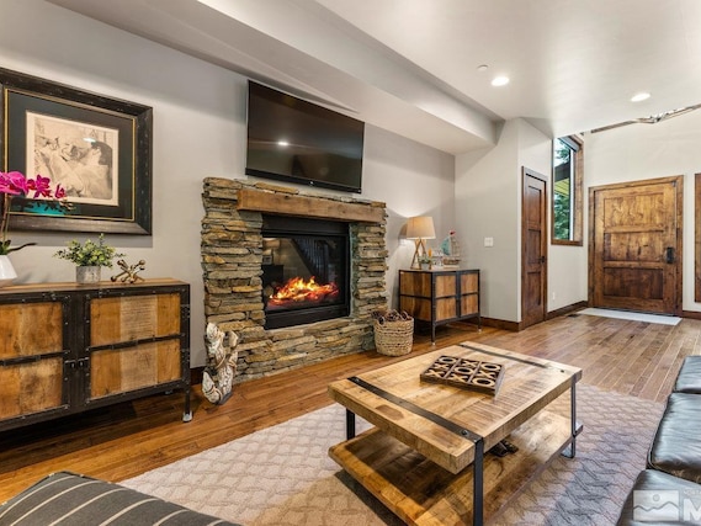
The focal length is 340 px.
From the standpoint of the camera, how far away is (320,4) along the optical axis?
2.31 meters

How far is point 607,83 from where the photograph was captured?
10.4 feet

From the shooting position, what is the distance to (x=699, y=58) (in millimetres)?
2713

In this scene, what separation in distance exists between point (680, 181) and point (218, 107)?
6.64 metres

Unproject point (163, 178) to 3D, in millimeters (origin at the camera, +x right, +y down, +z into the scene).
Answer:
(-1359, -622, 2539)

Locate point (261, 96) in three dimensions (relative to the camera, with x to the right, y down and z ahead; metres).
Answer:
(-0.73, -1.40, 2.87)

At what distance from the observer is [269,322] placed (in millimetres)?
3063

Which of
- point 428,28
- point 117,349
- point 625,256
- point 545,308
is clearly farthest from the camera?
point 625,256

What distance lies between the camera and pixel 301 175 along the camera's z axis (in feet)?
10.5

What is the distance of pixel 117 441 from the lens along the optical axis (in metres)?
1.94

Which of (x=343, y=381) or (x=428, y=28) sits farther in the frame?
(x=428, y=28)

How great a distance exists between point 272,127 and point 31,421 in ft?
8.12

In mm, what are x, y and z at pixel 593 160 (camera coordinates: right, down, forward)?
(4464, -1877, 5957)

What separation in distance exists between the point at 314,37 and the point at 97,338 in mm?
2418

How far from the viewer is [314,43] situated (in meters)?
2.50

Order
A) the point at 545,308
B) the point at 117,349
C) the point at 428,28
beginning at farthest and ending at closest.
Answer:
the point at 545,308 → the point at 428,28 → the point at 117,349

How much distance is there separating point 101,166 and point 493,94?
11.9 ft

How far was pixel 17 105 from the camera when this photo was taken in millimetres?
2042

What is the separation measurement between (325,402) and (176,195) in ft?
6.15

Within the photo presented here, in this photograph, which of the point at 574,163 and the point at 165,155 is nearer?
the point at 165,155

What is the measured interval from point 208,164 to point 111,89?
2.39 ft

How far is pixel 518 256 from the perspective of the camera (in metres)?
4.25
